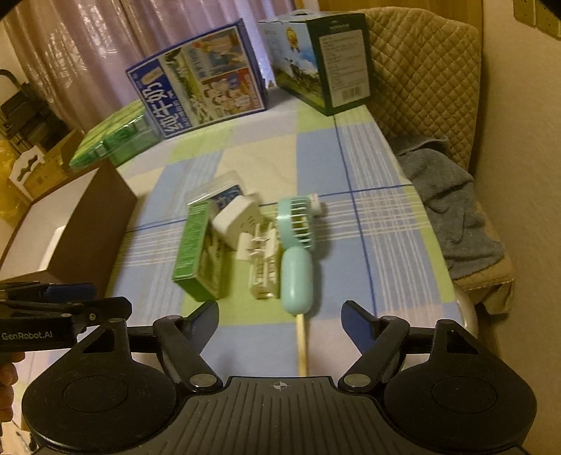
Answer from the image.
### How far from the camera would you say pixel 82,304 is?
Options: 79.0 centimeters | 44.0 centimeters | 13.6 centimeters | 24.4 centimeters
13.6 centimeters

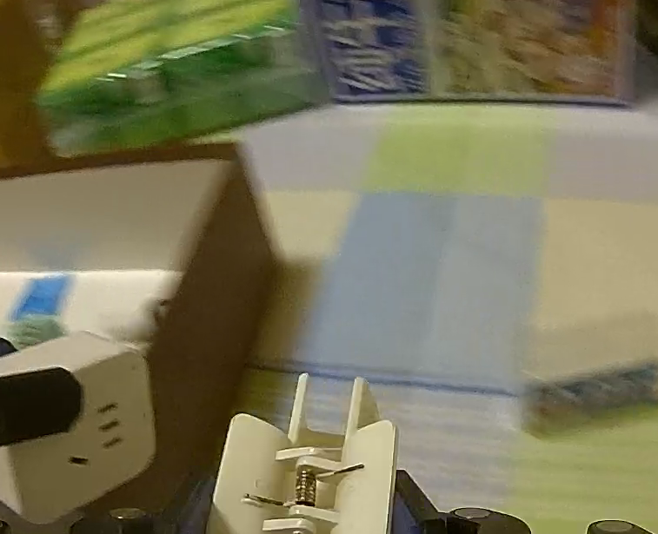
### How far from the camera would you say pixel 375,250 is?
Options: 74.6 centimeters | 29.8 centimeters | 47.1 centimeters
47.1 centimeters

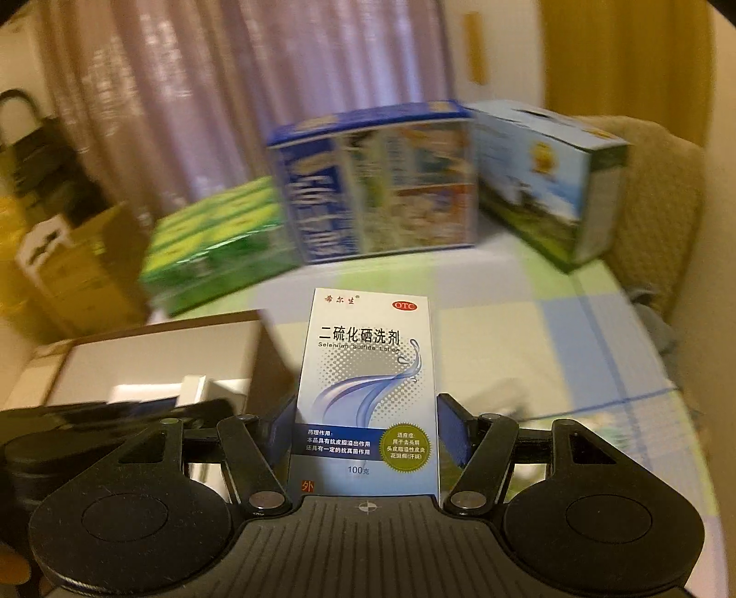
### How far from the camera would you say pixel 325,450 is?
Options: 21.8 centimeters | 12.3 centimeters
12.3 centimeters

